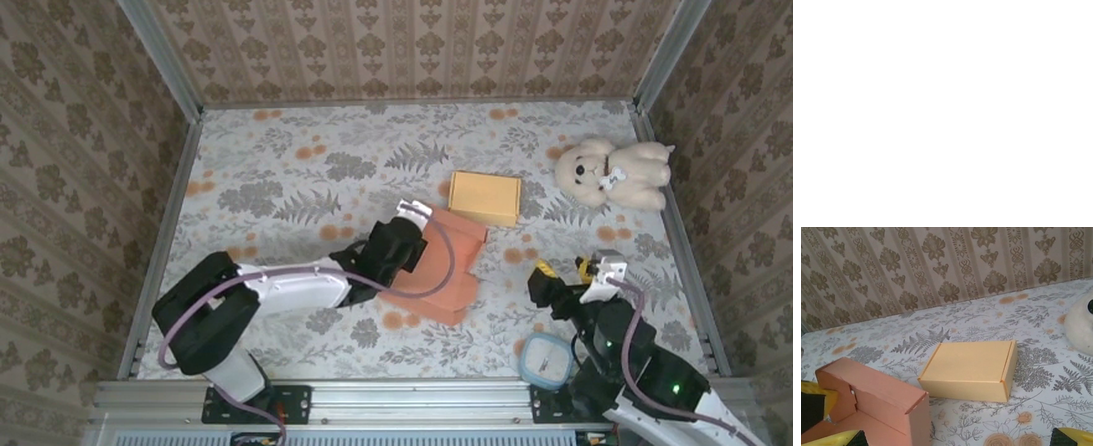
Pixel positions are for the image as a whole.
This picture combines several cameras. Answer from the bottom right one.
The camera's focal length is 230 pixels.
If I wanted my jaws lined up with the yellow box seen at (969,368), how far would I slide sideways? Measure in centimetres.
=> From here, 2.3 cm right.
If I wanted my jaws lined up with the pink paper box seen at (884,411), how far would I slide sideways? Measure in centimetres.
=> From here, 10.1 cm left.
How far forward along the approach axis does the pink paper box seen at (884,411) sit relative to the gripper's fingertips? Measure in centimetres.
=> 19.0 cm or so.
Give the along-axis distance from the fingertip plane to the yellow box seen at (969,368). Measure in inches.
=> About 10.3 in along the axis.
